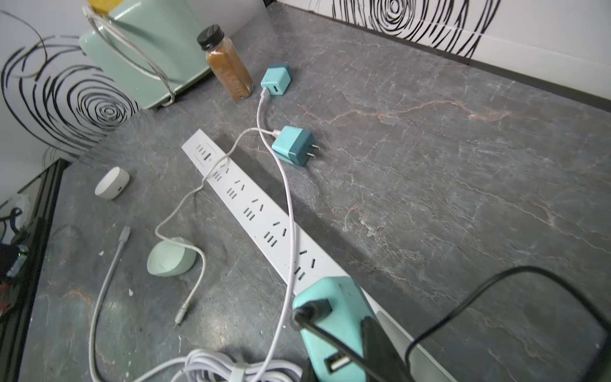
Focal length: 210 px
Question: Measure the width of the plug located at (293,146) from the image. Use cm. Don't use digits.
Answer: Six centimetres.

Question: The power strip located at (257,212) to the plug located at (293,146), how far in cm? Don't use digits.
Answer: Nine centimetres.

